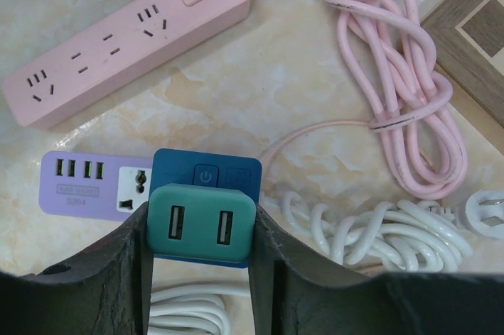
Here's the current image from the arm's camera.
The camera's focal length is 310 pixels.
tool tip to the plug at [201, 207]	3.4 centimetres
